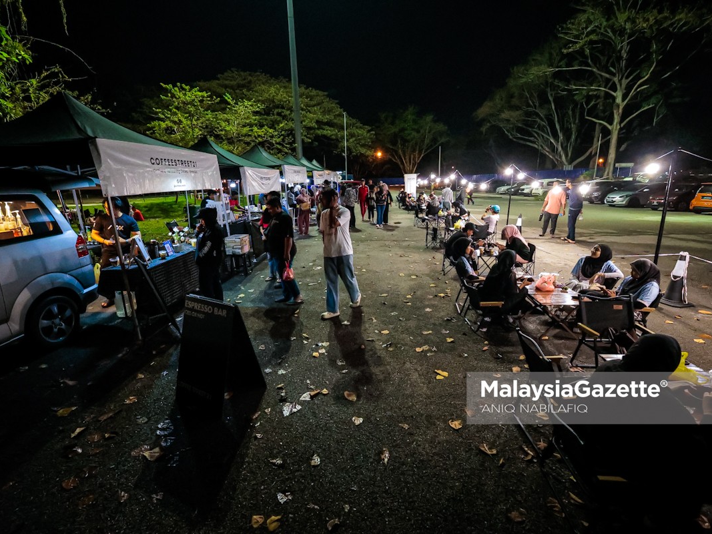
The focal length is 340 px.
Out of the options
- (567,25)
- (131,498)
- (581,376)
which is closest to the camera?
(131,498)

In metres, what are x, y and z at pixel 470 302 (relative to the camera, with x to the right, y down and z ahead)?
(1.88, 0.58, 5.63)

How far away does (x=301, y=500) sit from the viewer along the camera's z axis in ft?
8.54

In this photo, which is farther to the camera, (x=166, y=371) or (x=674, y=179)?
(x=674, y=179)

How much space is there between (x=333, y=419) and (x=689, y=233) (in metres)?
16.1

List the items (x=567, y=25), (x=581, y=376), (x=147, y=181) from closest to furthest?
(x=581, y=376) < (x=147, y=181) < (x=567, y=25)

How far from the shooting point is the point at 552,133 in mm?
41893

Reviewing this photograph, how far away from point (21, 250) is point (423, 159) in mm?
67729

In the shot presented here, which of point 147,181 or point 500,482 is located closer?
point 500,482

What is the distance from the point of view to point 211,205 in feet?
29.0

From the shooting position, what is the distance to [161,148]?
5.60m

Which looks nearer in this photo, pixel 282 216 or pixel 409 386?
pixel 409 386

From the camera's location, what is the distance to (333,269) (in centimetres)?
558

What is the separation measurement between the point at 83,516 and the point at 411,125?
62.4m

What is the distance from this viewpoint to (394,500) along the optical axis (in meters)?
2.61

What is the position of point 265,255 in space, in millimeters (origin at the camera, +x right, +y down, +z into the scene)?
(-2841, -371, 10692)

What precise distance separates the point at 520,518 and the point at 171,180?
6.56 meters

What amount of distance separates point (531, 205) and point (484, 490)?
27.1 metres

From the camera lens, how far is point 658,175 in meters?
25.8

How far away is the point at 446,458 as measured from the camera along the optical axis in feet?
9.72

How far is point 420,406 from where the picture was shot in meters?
3.65

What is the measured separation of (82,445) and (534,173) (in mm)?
56486

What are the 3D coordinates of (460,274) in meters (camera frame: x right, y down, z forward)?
(1.81, 0.12, 5.94)
